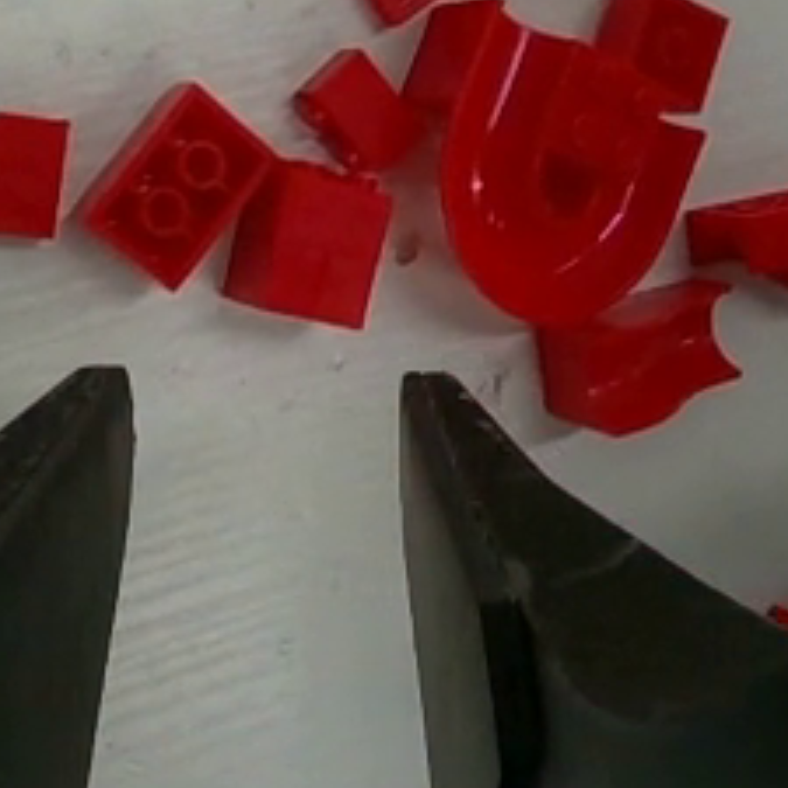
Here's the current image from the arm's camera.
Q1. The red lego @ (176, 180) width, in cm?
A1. Around 2.4 cm across.

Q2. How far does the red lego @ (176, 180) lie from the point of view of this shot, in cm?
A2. That's 18.2 cm.

